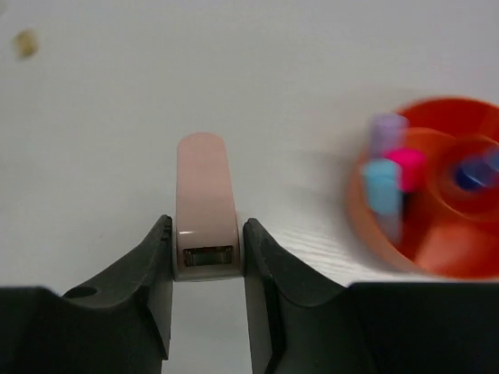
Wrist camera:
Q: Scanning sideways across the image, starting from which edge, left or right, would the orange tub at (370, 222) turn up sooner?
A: right
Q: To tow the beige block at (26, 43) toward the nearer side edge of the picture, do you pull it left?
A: yes
